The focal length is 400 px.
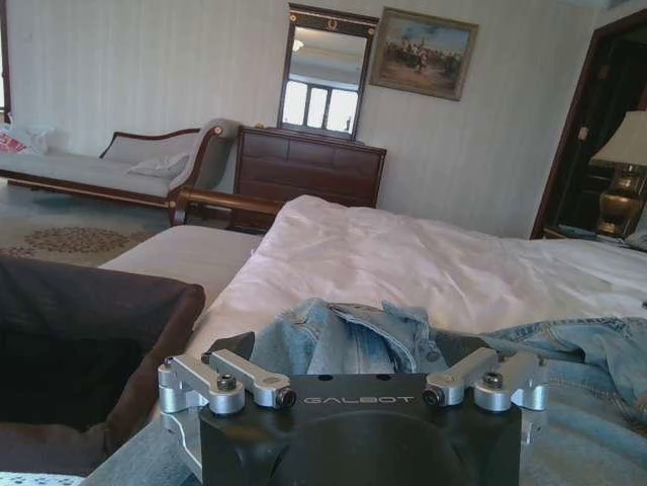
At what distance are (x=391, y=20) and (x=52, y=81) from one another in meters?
2.937

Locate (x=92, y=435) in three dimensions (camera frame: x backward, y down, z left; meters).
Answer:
(-0.290, 0.137, 0.170)

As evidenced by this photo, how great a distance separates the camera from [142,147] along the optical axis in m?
3.415

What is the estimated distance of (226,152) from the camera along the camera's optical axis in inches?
129.68

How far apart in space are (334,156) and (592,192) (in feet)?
7.615

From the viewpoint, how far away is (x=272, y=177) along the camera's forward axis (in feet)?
10.367

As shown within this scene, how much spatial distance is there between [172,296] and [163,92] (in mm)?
3411

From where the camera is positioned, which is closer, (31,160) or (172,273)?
(172,273)

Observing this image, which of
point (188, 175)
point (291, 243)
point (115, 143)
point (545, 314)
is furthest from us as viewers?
point (115, 143)

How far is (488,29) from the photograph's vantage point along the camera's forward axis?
332.5 cm

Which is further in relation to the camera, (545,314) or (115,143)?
(115,143)

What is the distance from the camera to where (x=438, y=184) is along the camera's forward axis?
3660mm

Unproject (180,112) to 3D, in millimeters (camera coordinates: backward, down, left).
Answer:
(-3484, -1187, 1263)

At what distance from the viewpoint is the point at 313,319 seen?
0.420 m

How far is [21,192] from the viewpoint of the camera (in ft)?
11.056

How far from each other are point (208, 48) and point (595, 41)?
3.204 meters

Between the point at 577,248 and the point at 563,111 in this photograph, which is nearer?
the point at 577,248

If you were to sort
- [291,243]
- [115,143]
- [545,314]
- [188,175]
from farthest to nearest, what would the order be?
[115,143] > [188,175] > [291,243] > [545,314]

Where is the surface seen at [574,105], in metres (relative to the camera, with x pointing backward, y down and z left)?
(-3.374, -1.216, -2.135)

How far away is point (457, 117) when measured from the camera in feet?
11.514

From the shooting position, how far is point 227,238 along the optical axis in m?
1.571

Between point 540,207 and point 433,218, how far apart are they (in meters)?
0.973

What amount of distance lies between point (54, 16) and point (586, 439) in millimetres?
4349
